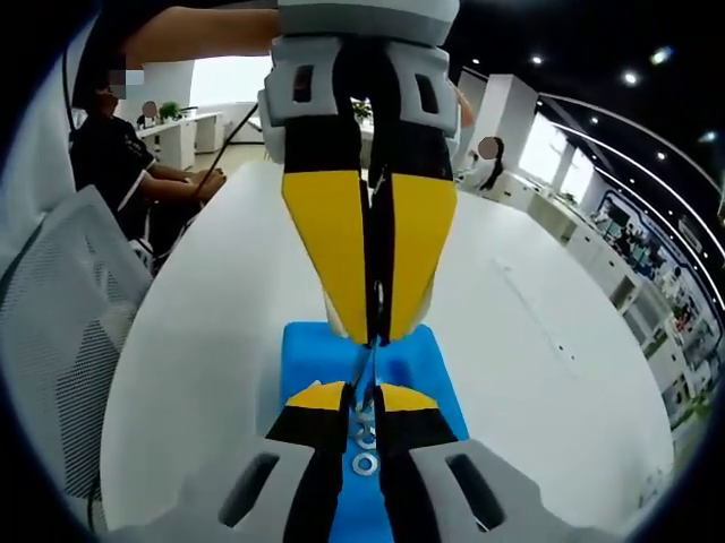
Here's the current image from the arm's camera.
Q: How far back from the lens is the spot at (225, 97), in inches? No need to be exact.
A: about 114 in
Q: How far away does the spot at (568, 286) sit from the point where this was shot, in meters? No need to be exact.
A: about 0.46 m
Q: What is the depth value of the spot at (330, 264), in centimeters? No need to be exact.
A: about 6 cm
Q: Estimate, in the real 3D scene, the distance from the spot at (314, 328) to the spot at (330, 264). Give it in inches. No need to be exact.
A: about 5 in
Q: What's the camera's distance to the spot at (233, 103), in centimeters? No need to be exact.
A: about 302 cm
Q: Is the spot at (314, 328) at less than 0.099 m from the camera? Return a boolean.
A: false
